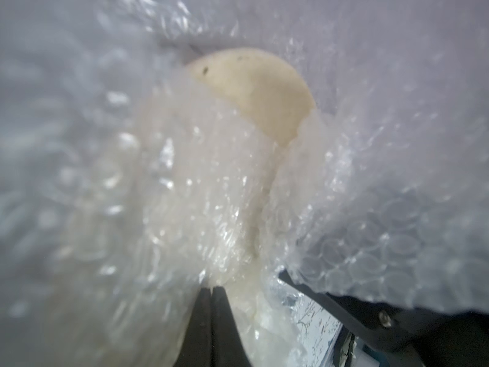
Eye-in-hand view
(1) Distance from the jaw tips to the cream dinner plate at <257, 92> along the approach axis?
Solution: Around 1.0 inches to go.
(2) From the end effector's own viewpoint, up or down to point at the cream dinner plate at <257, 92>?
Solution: Up, in its own frame.
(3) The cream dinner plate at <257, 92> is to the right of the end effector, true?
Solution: Yes
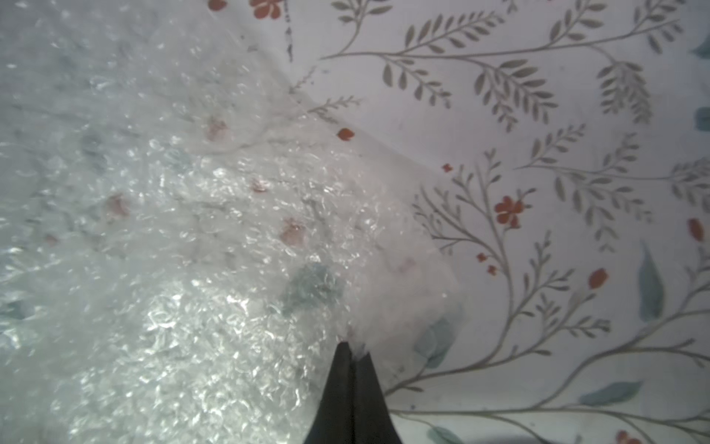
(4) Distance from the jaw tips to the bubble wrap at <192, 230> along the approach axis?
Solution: Around 1.3 inches to go.
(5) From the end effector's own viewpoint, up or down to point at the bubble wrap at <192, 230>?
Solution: Up, in its own frame.
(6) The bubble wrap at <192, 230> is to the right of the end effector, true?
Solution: No
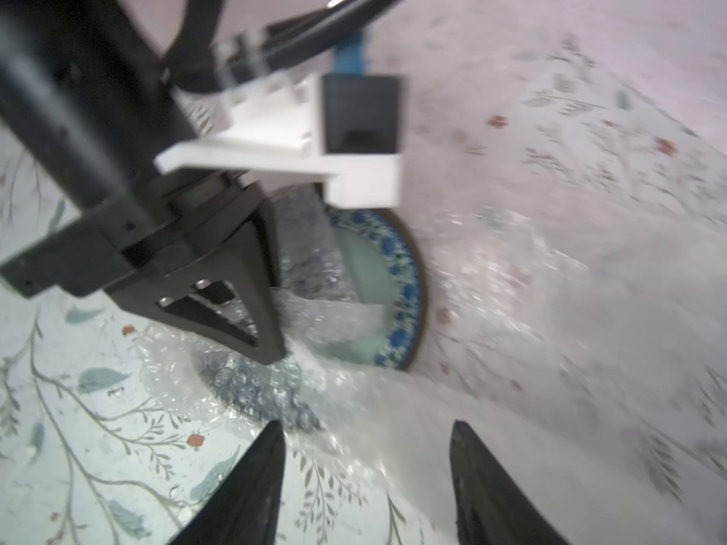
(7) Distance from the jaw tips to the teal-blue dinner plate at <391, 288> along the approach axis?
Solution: Around 4.9 inches to go.
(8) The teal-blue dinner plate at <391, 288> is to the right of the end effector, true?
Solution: Yes
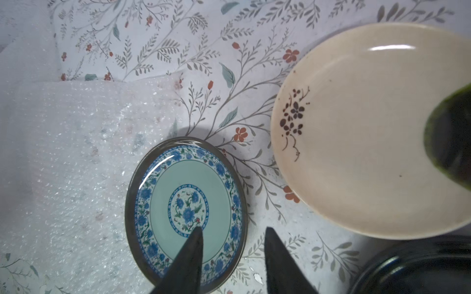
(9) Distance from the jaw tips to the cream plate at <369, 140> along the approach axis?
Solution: Around 2.5 inches to go.
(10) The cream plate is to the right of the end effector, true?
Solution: Yes
